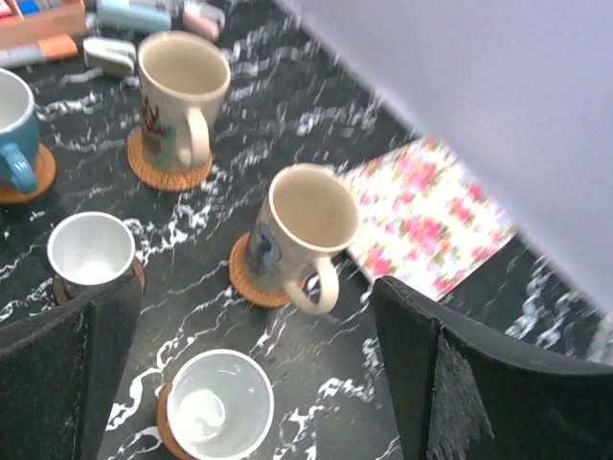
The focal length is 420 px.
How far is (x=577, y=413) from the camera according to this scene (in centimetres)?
5.4

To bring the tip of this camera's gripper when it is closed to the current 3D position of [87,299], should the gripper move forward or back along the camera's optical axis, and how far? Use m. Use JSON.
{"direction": "back", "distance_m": 0.039}

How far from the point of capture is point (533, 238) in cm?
72.1

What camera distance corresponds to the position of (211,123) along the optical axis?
0.45 metres

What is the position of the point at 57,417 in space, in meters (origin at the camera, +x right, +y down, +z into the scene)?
(-0.056, 0.042, 0.088)

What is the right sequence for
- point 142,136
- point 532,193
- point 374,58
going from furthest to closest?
point 374,58 → point 532,193 → point 142,136

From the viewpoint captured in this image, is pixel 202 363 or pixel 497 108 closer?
pixel 202 363

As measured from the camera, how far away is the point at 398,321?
0.12m

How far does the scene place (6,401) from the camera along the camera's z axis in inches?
2.76

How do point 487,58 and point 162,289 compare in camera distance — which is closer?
point 162,289

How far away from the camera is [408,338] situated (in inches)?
4.45

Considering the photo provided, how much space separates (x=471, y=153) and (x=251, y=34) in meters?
0.43

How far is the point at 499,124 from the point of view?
2.207 ft

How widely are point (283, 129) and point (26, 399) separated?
57.8cm

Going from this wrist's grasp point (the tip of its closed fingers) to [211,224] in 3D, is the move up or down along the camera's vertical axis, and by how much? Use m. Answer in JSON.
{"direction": "up", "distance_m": 0.026}

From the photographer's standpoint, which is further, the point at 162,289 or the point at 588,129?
the point at 588,129

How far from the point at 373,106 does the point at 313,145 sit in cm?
16.7

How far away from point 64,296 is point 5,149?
0.15m

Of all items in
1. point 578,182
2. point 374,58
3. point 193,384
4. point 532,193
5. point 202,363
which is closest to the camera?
point 202,363

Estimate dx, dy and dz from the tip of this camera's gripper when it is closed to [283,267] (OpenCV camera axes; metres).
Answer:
(-0.004, 0.018, 0.256)

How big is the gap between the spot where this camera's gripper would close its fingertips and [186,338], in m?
0.31

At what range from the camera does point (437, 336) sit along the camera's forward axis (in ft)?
0.31

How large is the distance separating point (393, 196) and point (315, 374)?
298mm

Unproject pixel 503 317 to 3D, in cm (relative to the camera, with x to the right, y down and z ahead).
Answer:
(27.7, 12.4, 60.4)

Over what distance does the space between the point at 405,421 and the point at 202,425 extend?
31.5cm

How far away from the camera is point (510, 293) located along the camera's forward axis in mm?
633

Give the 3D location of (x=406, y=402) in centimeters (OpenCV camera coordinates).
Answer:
(2.7, 4.7, 11.5)
